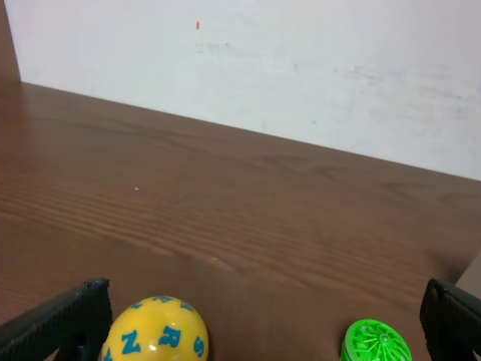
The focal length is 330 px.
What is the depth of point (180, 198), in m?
0.410
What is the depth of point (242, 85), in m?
0.574
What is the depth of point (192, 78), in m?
0.581
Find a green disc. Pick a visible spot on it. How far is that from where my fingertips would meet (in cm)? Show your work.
Where the fingertips would meet: pixel (259, 296), depth ≈ 9.5 cm
Green disc: pixel (374, 344), depth ≈ 24.5 cm
Forward = object depth − fingertip depth = 24.5 − 9.5 = 15.0 cm
Right of the fingertips ≈ 8.6 cm
Down from the fingertips ≈ 9.0 cm
Total distance = √(forward² + right² + down²) = √(15.0² + 8.6² + 9.0²) = 19.5 cm
